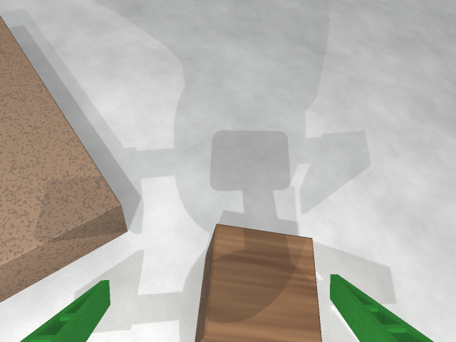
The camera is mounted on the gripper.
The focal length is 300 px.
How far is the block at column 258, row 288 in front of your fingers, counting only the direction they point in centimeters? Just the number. 0.7
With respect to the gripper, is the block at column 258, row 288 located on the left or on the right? right
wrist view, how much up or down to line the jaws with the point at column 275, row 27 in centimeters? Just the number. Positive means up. +21.7
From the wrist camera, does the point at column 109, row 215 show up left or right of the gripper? left
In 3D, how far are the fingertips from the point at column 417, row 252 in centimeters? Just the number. 17.8
